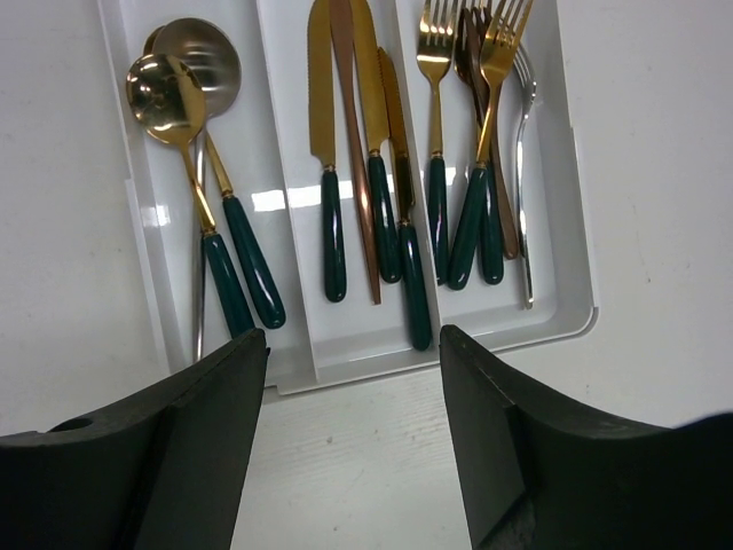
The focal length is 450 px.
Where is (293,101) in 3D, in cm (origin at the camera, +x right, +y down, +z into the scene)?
(-4.7, -11.0, 28.1)

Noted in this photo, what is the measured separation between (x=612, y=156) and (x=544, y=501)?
334 millimetres

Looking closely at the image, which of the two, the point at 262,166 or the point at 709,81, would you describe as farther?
the point at 709,81

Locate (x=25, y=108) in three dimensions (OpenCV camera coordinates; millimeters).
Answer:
(-196, -97, 256)

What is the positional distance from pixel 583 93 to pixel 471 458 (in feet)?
1.017

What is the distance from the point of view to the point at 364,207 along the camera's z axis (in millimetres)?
288

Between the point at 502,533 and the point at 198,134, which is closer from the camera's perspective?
the point at 502,533

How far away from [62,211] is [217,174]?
9.2 centimetres

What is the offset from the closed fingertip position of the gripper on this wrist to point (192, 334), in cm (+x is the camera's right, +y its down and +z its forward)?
(-10.3, 1.5, 12.8)

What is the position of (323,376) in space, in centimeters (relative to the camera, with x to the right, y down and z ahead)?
(-2.9, 6.3, 29.2)

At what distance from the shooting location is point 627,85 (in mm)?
331

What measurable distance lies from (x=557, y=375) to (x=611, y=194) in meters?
0.140

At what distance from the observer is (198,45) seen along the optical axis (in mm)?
247

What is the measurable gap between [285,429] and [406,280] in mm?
126

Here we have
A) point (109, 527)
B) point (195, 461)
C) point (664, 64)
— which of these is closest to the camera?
point (109, 527)

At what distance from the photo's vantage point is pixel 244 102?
275 mm

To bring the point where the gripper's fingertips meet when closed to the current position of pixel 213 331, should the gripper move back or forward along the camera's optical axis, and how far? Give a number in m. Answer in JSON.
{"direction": "forward", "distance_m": 0.131}

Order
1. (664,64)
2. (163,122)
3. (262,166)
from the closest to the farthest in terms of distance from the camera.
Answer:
(163,122), (262,166), (664,64)

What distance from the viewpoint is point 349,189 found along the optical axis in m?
0.291

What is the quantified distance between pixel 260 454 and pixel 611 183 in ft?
1.030

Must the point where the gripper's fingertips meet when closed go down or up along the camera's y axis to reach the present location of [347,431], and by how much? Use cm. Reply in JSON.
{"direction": "down", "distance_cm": 8.4}

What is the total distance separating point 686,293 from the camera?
353 mm

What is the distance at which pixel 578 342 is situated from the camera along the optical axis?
0.337 meters

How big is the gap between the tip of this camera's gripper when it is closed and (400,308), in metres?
0.156

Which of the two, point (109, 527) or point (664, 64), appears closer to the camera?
point (109, 527)

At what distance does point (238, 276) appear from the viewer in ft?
0.913

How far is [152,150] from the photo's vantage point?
267 millimetres
